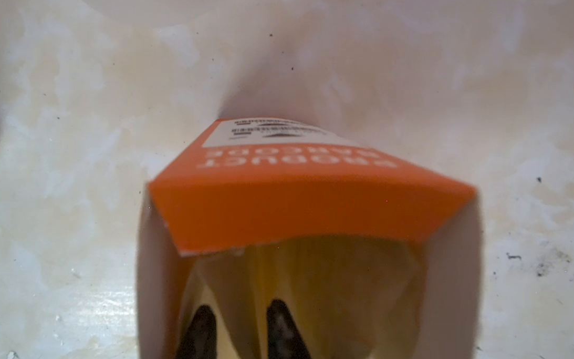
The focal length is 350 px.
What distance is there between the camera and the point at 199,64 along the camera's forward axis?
0.162 m

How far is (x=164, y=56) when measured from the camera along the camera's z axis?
160 millimetres

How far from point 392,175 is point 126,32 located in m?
0.150

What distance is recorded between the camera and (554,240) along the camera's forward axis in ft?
0.613

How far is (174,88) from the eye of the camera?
0.164 meters

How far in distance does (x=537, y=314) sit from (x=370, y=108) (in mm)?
119

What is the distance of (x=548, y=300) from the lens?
19.3 cm

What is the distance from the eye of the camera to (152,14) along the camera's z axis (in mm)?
156

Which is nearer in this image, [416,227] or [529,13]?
[416,227]

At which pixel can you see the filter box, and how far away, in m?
[306,203], 0.063 m

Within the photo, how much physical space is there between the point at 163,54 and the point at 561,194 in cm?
19.4

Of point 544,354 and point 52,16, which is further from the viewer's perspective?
point 544,354

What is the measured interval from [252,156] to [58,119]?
0.147 m

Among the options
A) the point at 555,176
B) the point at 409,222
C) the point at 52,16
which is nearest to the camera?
the point at 409,222

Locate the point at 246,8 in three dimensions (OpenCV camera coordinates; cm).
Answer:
(-2.0, -7.6, 15.7)

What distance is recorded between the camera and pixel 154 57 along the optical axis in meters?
0.160

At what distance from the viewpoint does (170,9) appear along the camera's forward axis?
0.156 meters

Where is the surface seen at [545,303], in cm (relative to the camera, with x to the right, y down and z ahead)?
(11.7, 5.1, 19.3)
